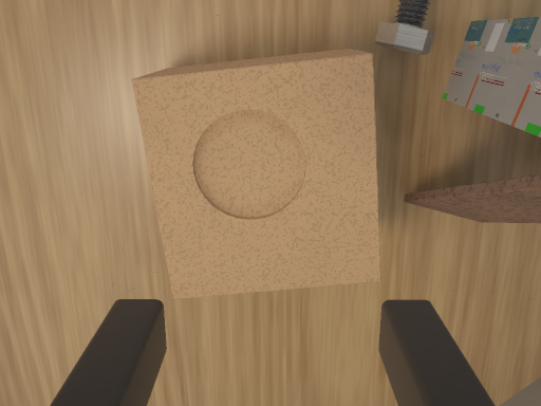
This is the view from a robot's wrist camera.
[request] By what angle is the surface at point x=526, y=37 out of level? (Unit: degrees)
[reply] Around 90°.
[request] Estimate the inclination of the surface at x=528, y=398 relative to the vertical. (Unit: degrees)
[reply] Around 0°.
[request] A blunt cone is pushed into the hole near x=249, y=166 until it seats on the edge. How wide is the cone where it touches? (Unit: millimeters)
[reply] Around 49 mm.
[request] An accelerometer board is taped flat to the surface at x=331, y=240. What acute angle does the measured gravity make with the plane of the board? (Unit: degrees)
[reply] Around 90°.
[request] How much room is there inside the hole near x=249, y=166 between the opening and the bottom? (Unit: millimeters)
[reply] Around 3 mm.
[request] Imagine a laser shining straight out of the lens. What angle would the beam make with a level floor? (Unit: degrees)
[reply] Around 71°.
